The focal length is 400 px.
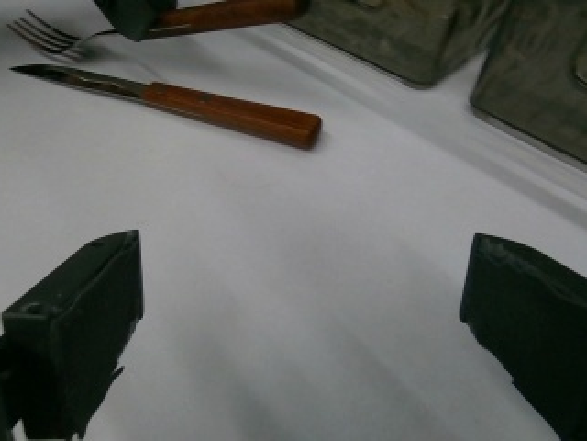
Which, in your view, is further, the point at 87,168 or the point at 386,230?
the point at 87,168

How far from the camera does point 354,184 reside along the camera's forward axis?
173mm

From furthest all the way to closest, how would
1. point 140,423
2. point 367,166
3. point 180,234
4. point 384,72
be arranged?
point 384,72 > point 367,166 > point 180,234 > point 140,423

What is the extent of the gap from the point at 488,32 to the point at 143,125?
0.19 m

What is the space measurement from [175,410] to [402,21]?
19.8cm

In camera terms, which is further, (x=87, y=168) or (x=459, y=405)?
(x=87, y=168)

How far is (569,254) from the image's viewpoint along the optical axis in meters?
0.15

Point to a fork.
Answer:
(232, 11)

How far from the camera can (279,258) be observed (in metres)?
0.15

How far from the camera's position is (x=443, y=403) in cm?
11.8

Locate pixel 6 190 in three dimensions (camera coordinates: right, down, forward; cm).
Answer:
(-13.2, -1.4, 17.3)

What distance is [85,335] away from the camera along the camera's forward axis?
0.206 feet

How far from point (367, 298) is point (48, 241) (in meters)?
0.13

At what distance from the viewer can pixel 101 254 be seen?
7.4 cm

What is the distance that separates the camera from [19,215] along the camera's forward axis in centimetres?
16.3

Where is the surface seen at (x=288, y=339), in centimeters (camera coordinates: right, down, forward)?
(-0.2, 3.8, 13.0)

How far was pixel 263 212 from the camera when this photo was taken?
0.16m
